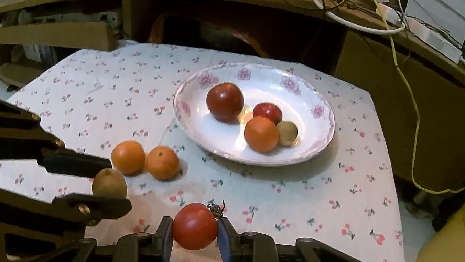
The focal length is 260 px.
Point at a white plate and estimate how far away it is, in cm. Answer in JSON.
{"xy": [302, 106], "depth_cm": 29.3}
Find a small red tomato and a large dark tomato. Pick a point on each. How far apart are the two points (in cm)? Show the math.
Small red tomato: at (268, 110), depth ~ 26.0 cm
Large dark tomato: at (195, 224), depth ~ 12.9 cm
Offset in the image plane ~ 11.5 cm
Depth offset = 26.0 - 12.9 = 13.1 cm
Distance = sqrt(offset in the image plane**2 + depth offset**2) = sqrt(11.5**2 + 13.1**2) = 17.4 cm
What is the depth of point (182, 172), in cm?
24.5
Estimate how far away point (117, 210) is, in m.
0.152
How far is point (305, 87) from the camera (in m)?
0.293
